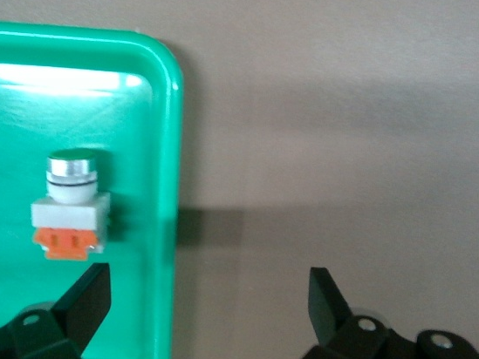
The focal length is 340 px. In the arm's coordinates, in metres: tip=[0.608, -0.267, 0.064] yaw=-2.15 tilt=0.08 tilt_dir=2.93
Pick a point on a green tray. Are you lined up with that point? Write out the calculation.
Green tray: pixel (37, 90)
Going straight down, the gripper lands at: (213, 233)
Offset right in the image: about -0.106 m
Offset up in the image: about 0.098 m
Image right, in the arm's axes = (cos(yaw), sin(yaw)) = (cos(-2.15), sin(-2.15)) = (-0.547, -0.837)
Image up, in the arm's axes = (-sin(yaw), cos(yaw)) = (0.837, -0.547)
Move = offset right * image right + offset up * image up = -0.106 * (-0.547, -0.837) + 0.098 * (0.837, -0.547) = (0.140, 0.035) m
New position = tip + move = (0.608, -0.267) + (0.140, 0.035) = (0.748, -0.232) m
Length of the move = sqrt(0.140^2 + 0.035^2) = 0.144 m
Lined up (within 0.02 m)? 0.144 >= 0.02, so no
